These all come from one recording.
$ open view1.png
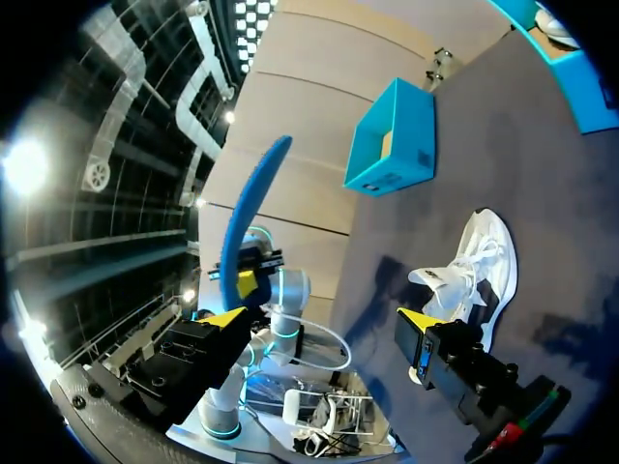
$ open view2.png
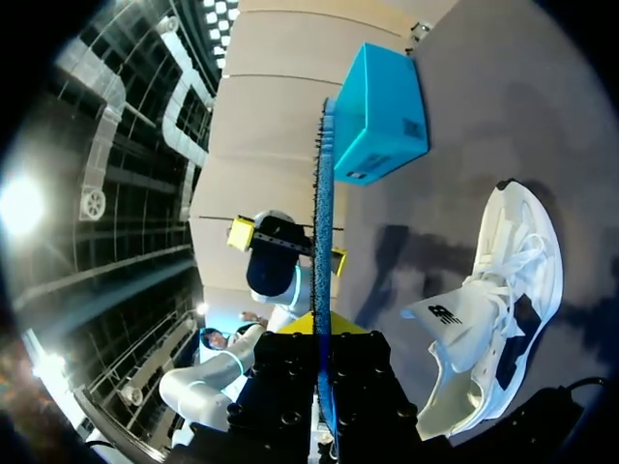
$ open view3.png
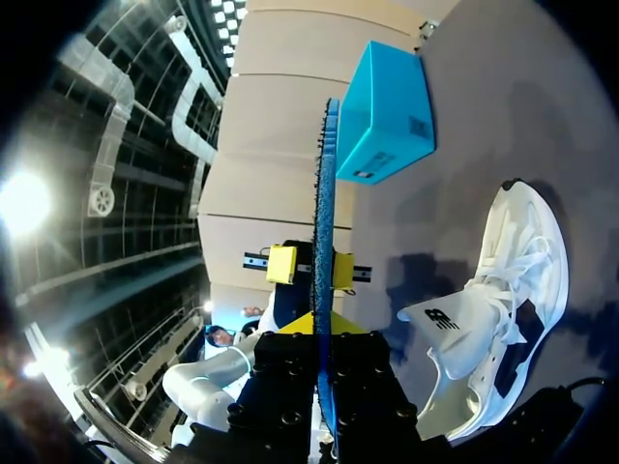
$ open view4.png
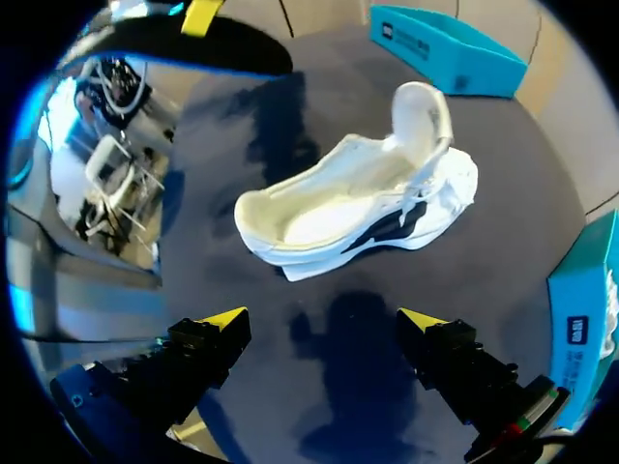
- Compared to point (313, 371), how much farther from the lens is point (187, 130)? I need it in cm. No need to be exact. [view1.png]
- About 177 centimetres further away.
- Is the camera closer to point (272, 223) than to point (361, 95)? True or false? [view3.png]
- false
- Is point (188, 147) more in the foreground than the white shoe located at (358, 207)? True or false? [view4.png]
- false
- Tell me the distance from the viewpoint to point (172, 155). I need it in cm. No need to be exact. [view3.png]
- 419 centimetres from the camera.
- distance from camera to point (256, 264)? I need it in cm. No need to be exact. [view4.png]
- Depth: 26 centimetres.
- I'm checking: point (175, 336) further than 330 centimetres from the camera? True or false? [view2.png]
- true
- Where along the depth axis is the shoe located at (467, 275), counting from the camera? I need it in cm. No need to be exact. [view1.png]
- Close to 22 centimetres.
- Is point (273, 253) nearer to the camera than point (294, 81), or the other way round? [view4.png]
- Looks like point (273, 253).
